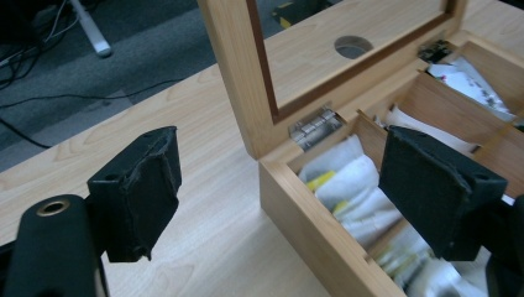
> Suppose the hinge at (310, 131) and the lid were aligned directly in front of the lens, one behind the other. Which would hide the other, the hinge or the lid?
The hinge.
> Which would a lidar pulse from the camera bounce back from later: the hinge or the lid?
The lid.
